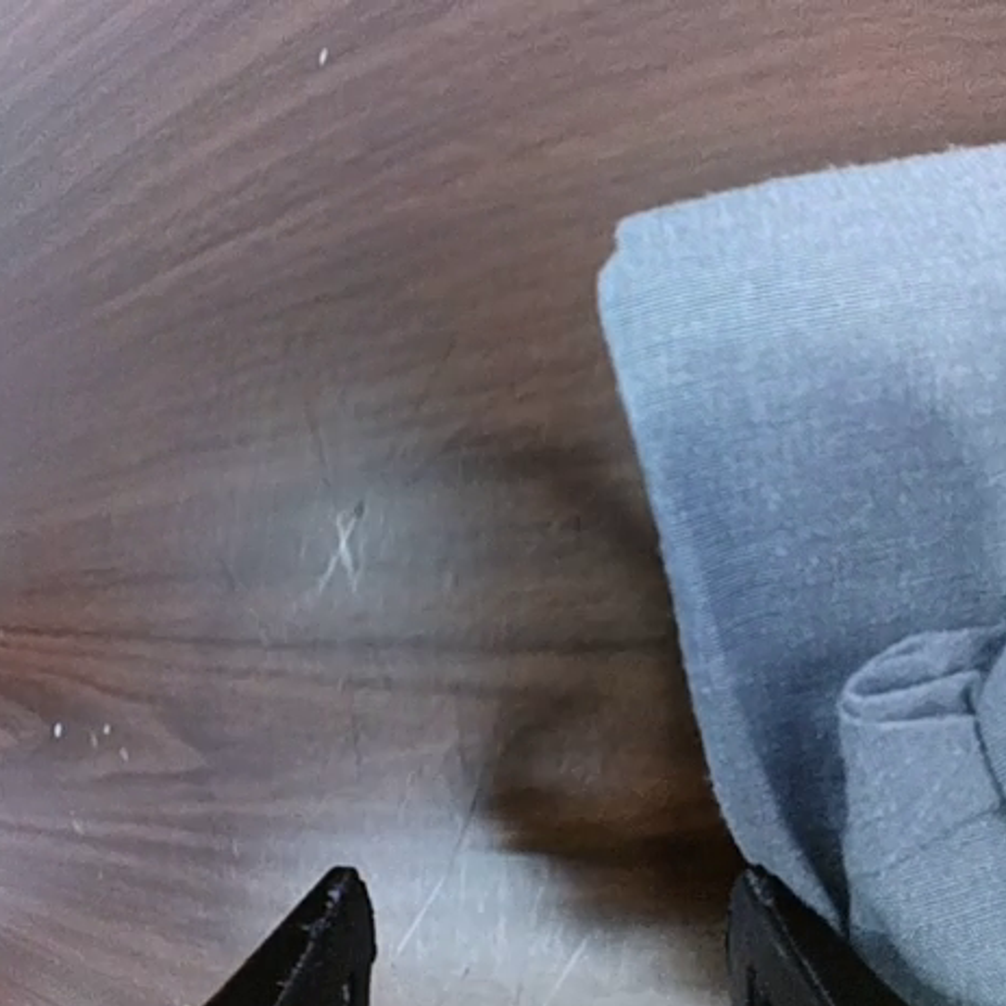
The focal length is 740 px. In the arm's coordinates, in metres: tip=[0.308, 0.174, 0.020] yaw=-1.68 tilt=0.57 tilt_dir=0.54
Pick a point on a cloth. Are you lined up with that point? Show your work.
Cloth: pixel (922, 390)
Where the gripper would land: (577, 879)
Offset right in the image ~ 0.048 m
Offset up in the image ~ 0.069 m
Image right, in the arm's axes = (cos(yaw), sin(yaw)) = (cos(-1.68), sin(-1.68)) = (-0.109, -0.994)
Image up, in the arm's axes = (-sin(yaw), cos(yaw)) = (0.994, -0.109)
Move = offset right * image right + offset up * image up = 0.048 * (-0.109, -0.994) + 0.069 * (0.994, -0.109) = (0.063, -0.055) m
Target = tip + move = (0.308, 0.174) + (0.063, -0.055) = (0.371, 0.119) m
Length of the move = sqrt(0.063**2 + (-0.055)**2) = 0.084 m
Lined up (within 0.02 m)? 0.084 >= 0.02, so no
